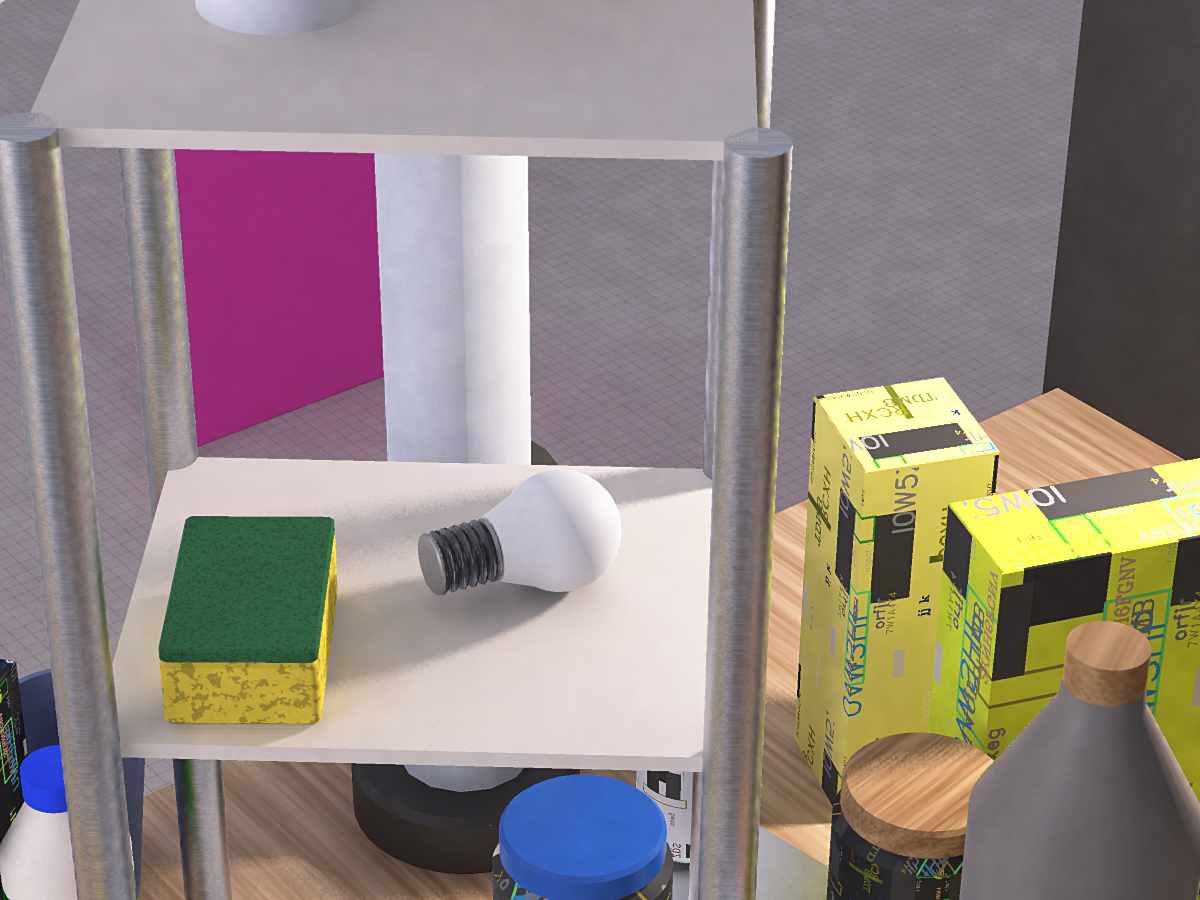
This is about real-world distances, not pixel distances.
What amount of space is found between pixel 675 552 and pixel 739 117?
276mm

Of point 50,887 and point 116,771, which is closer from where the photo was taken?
point 116,771

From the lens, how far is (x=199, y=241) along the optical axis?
305.2 centimetres

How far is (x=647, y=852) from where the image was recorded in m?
1.196

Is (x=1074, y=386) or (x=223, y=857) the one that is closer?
(x=223, y=857)

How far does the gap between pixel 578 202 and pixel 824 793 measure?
2.270 metres

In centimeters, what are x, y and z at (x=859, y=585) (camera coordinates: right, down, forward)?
(12.1, 6.3, 136.3)

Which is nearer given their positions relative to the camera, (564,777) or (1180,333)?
(564,777)

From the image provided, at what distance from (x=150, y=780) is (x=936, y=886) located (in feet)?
5.159

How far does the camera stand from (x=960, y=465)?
1.342m

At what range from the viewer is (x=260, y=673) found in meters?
1.068

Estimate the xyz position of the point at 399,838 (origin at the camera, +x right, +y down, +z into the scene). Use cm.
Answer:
(-9.6, 18.6, 139.9)

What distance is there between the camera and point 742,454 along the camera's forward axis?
0.985 m

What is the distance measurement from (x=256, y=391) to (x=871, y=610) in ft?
6.211

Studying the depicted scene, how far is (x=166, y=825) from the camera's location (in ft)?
4.701

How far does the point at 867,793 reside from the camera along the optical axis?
123.7 cm

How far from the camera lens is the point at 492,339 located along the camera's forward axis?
1.273 metres
